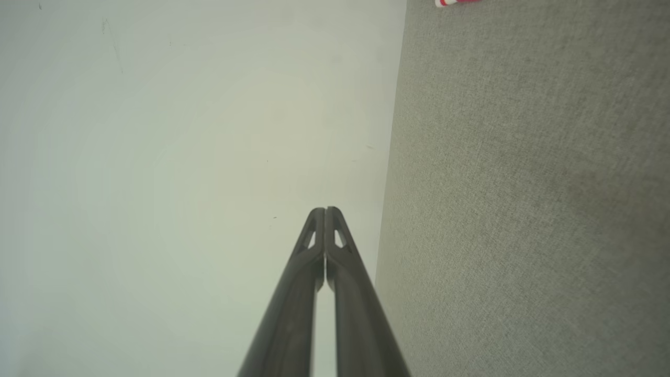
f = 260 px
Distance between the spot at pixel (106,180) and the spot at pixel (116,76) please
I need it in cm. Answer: about 18.3 cm
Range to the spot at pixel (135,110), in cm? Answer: about 42.2 cm
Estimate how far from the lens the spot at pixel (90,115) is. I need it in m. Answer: about 0.414 m
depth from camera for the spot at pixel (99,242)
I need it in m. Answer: about 0.491 m
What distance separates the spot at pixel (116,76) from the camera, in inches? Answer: about 16.3 in
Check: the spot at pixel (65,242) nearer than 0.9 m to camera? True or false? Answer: true
